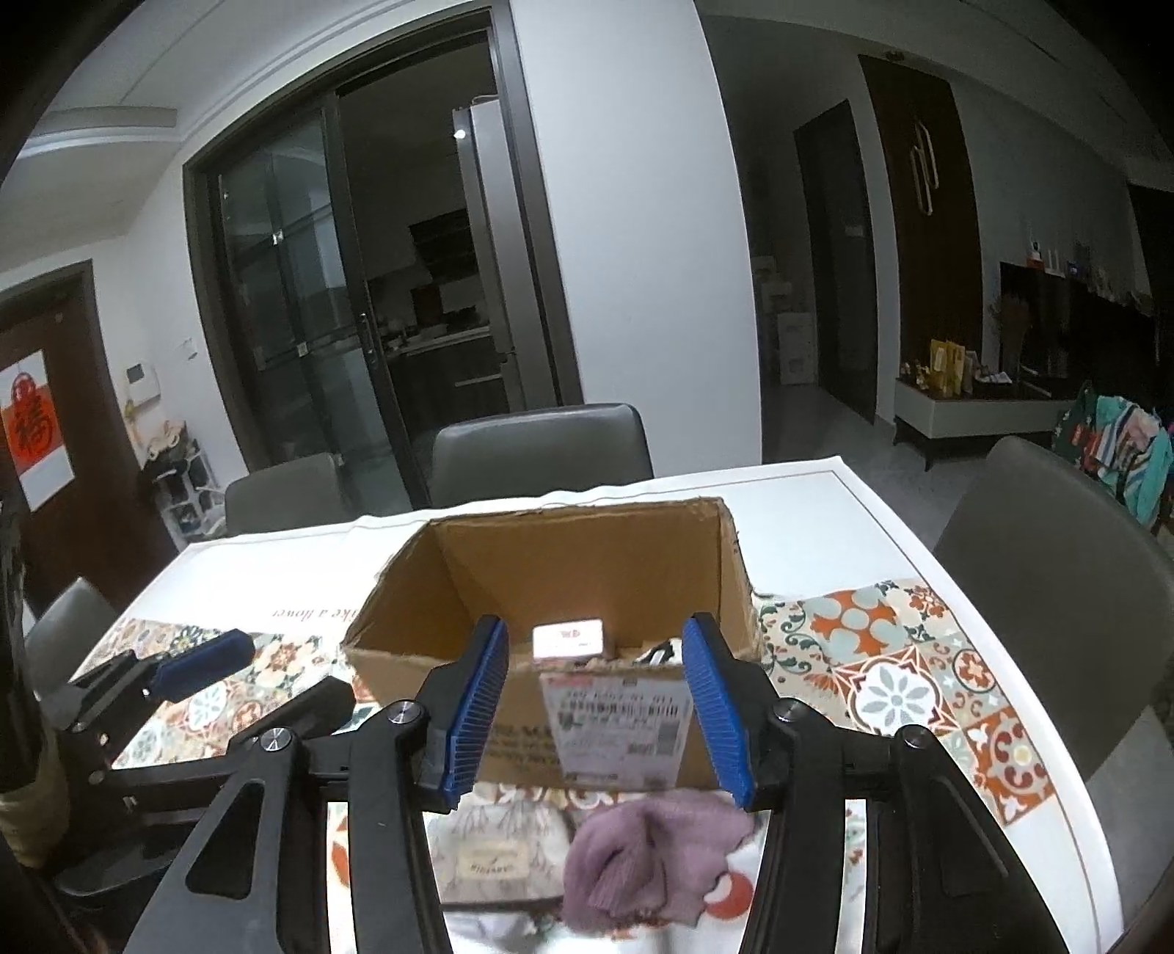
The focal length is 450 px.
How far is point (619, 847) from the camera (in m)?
0.188
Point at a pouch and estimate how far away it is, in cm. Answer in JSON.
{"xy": [500, 851], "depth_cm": 21.8}
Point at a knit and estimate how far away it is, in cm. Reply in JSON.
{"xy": [646, 858], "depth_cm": 18.5}
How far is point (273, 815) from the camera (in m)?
0.047
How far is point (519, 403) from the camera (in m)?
1.702
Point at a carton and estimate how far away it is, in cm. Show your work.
Location: (569, 637)
Endpoints: (532, 646), (606, 637)
Apparent span = √((606 − 532)² + (646 − 637)²) = 75 px
Actual span ≈ 5.4 cm
Depth = focal length × actual span / apparent span = 450 × 5.4 / 75 = 32.4 cm
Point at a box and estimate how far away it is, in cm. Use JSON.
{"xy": [587, 588], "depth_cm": 35.4}
